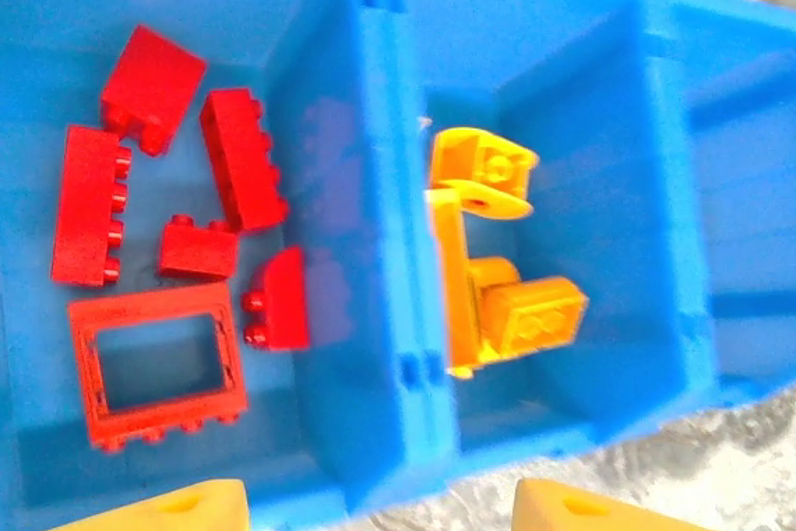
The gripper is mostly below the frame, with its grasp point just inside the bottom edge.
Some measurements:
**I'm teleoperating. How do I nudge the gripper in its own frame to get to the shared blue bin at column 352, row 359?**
1.1 cm left / 4.3 cm down / 11.9 cm forward.

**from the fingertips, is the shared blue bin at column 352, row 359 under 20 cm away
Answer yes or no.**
Yes.

